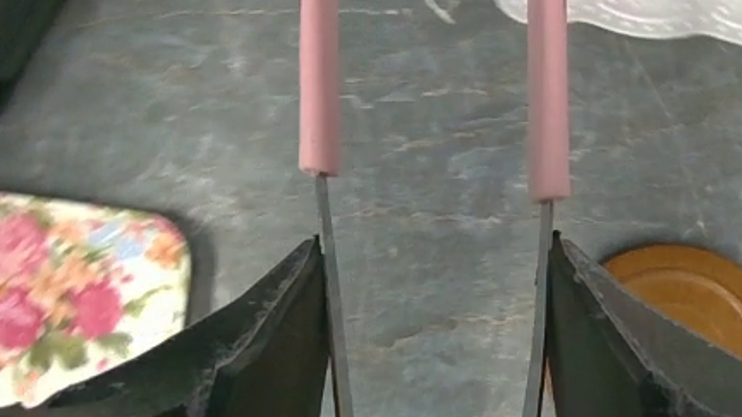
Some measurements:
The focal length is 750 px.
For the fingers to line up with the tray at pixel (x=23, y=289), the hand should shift 19.4 cm left.
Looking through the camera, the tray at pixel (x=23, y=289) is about 34.1 cm away.
